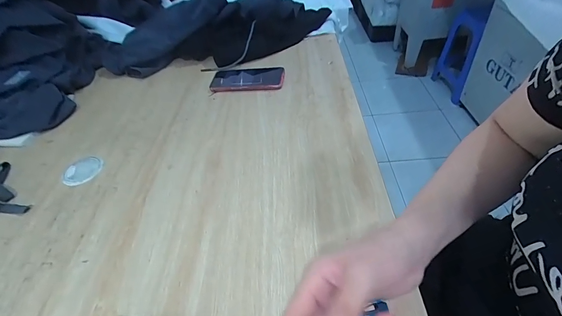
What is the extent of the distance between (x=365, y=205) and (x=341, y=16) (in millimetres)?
713

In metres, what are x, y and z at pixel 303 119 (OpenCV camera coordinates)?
(0.042, -0.072, 0.570)

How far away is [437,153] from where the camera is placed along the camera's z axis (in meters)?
1.529

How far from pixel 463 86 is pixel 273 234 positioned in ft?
5.498

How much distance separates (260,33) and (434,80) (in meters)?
1.624

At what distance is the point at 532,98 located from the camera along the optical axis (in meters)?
0.270

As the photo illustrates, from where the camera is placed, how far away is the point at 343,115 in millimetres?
560

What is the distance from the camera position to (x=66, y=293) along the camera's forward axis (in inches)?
14.44

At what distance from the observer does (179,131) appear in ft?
1.878

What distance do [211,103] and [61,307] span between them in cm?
42.4

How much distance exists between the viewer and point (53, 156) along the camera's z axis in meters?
0.557

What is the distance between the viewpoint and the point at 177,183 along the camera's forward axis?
0.476 m

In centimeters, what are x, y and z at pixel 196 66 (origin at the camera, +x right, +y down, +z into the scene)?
(-21.4, -23.1, 76.2)

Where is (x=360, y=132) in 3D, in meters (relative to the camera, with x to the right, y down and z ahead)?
(0.134, -0.043, 0.505)

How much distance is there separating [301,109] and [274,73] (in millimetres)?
173

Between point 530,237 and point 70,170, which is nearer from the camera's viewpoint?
point 530,237

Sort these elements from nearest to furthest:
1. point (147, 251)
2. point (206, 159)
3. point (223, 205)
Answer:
point (147, 251) → point (223, 205) → point (206, 159)

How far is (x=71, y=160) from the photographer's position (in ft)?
1.789

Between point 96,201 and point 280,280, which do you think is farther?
point 96,201

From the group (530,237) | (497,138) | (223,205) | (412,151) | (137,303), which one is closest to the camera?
(530,237)

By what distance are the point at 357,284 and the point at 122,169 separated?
459 millimetres

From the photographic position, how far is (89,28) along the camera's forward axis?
823 mm

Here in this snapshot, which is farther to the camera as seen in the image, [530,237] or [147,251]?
[147,251]
